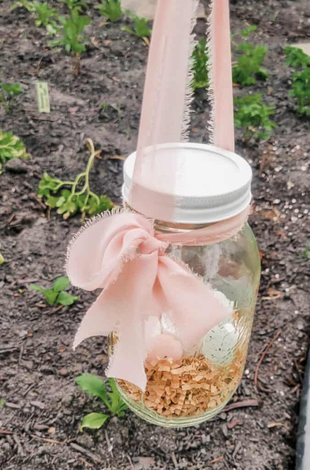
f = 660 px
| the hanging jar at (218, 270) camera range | 18.1 inches |
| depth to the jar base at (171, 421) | 18.9 inches |
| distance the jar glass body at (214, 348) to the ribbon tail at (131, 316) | 3.8 inches |
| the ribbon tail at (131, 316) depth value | 15.3 inches |
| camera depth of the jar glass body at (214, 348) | 18.1 inches |
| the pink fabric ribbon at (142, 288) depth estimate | 15.0 inches |
